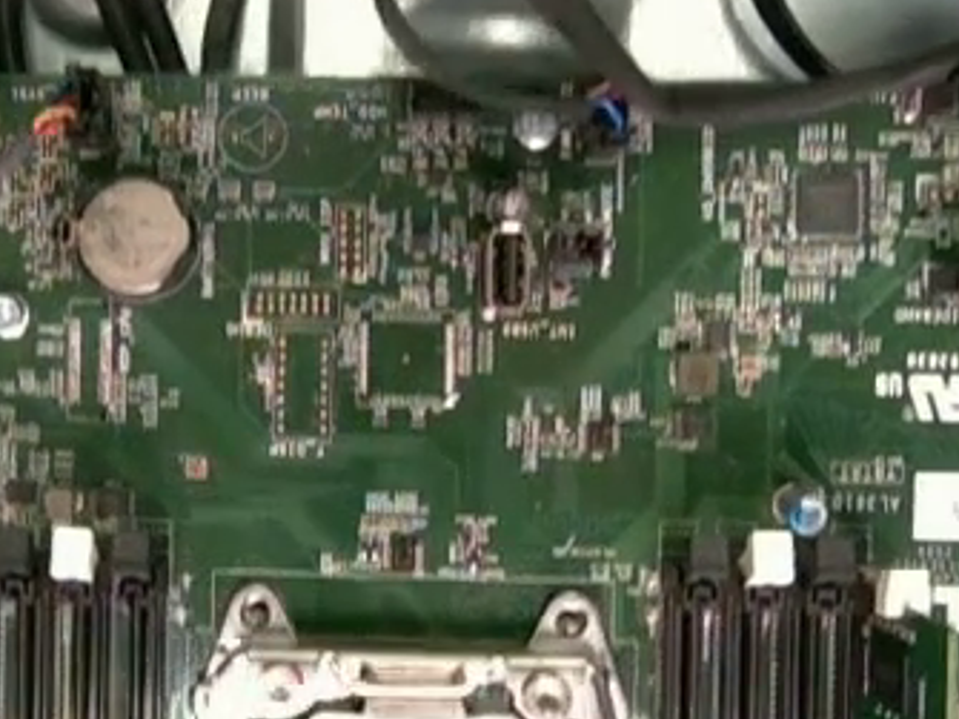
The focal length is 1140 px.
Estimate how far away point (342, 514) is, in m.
0.203
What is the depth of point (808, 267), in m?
0.200
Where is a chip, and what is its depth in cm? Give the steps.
Location: (831, 196)
Edge pixels: (828, 167), (828, 239)
Size in pixels = 239 - 167 = 72 px
Actual size ~ 1.3 cm
Distance = focal length * actual size / size in pixels = 1140 * 1.3 / 72 = 20.6 cm
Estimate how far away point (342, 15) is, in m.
0.219
